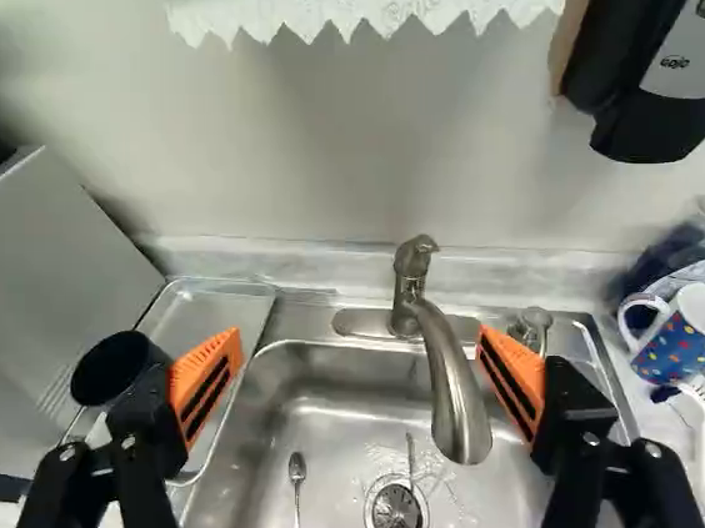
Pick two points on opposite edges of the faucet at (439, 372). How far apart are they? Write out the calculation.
True span ≈ 24.0 cm
Opposite edges: (400, 244), (467, 464)
Apparent span = √((467 − 400)² + (464 − 244)²) = 230 px
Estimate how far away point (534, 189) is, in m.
0.413
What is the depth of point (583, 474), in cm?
9.2
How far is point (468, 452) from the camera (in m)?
0.246
